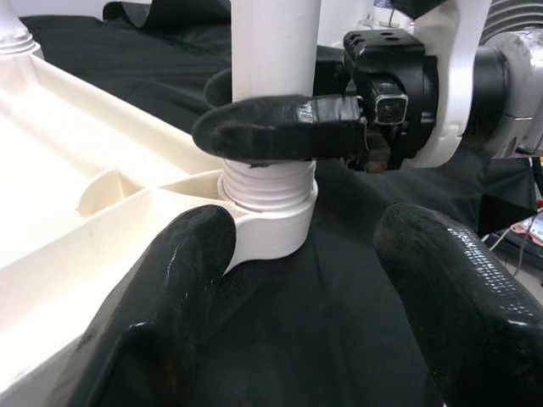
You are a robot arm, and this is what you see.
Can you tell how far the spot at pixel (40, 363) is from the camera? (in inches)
Around 3.3 inches
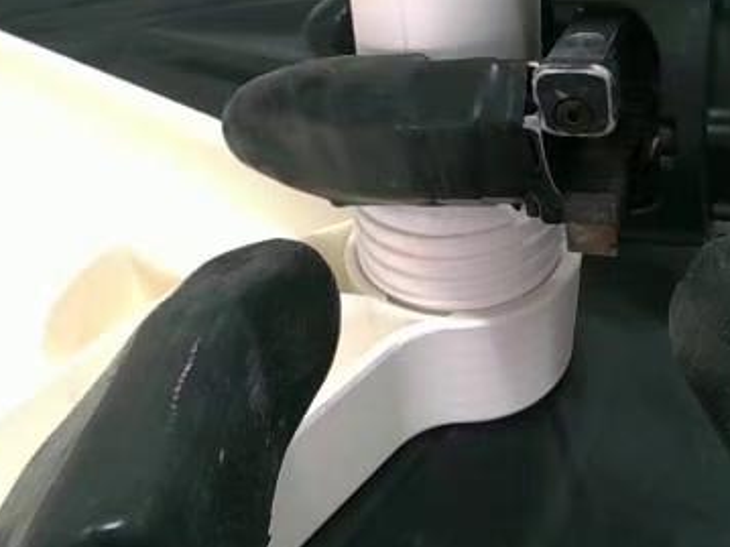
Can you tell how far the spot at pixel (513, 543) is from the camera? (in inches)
Around 6.5 inches
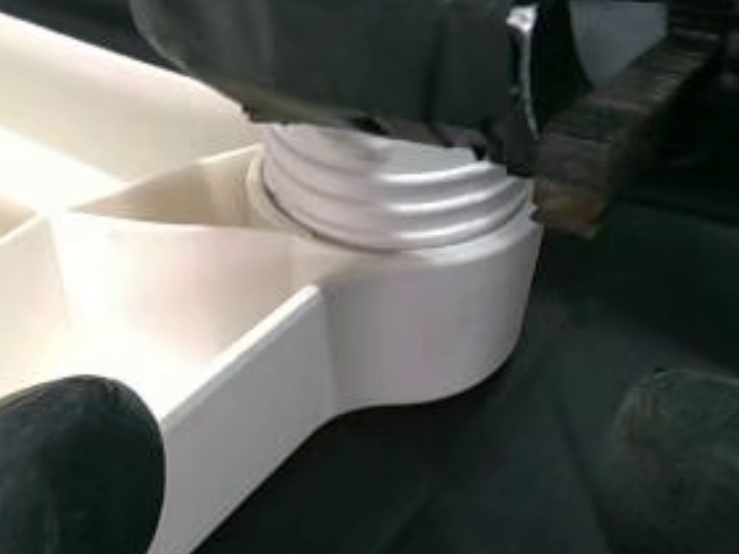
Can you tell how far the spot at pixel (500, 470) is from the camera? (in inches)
Around 7.3 inches
